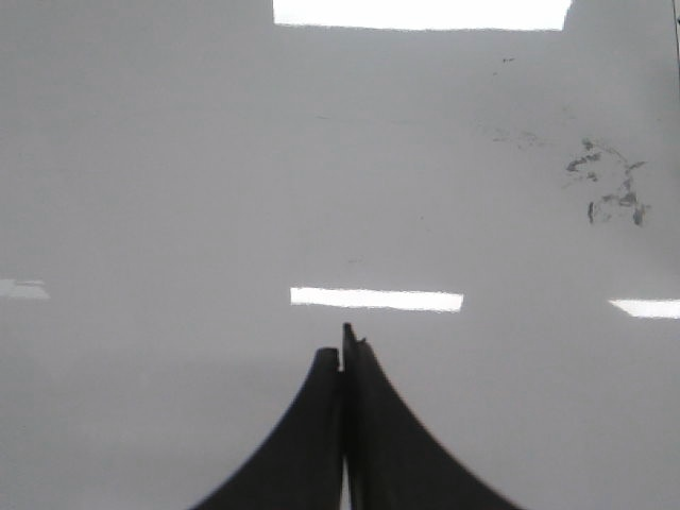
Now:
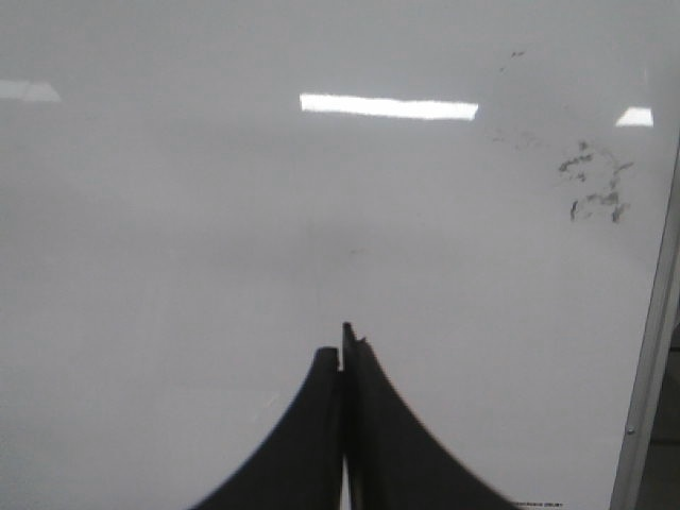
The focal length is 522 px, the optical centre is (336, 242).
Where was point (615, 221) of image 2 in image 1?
[638, 224]
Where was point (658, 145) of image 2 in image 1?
[665, 143]
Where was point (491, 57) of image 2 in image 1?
[481, 64]
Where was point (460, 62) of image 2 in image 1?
[451, 68]
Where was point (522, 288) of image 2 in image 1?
[548, 303]
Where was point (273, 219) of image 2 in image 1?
[260, 225]
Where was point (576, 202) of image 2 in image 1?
[592, 203]
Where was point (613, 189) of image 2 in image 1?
[629, 189]
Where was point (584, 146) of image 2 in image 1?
[589, 145]
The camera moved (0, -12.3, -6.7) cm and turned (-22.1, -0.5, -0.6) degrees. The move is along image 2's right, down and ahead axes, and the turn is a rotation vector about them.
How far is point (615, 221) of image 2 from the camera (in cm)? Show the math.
In image 1: (638, 224)
Lens distortion: small
With the camera's turn undone = (638, 224) rotated by (22.1, 0.5, 0.6) degrees = (674, 12)
Disparity in y = 12 - 221 = -209 px
Pixels from centre = 12 - 242 = -230 px
Depth = (focal length * move down - pixels from centre * move ahead) / disparity = (522 * (-12.3) - (-230) * (-6.7)) / (-209) = (-6420.6 - 1541) / (-209) = -7961.6 / (-209) = 38.1 cm
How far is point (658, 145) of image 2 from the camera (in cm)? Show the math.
In image 1: (665, 143)
Lens distortion: small
With the camera's turn undone = (665, 143) rotated by (22.1, 0.5, 0.6) degrees = (730, -92)
Disparity in y = -92 - 145 = -237 px
Pixels from centre = -92 - 242 = -334 px
Depth = (focal length * move down - pixels from centre * move ahead) / disparity = (522 * (-12.3) - (-334) * (-6.7)) / (-237) = (-6420.6 - 2237.8) / (-237) = -8658.4 / (-237) = 36.5 cm
